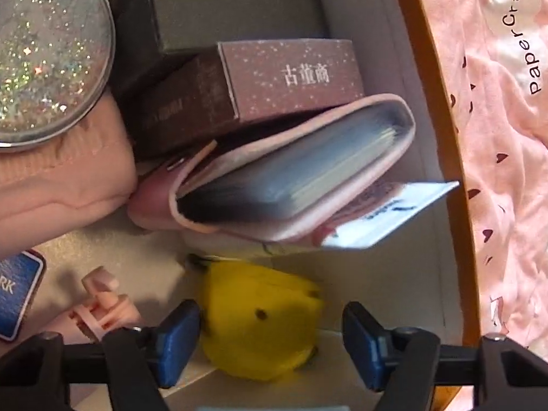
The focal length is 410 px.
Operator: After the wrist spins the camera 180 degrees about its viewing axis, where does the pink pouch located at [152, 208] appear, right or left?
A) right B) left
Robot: A) right
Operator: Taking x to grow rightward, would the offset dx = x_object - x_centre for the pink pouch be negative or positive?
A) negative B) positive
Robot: A) negative
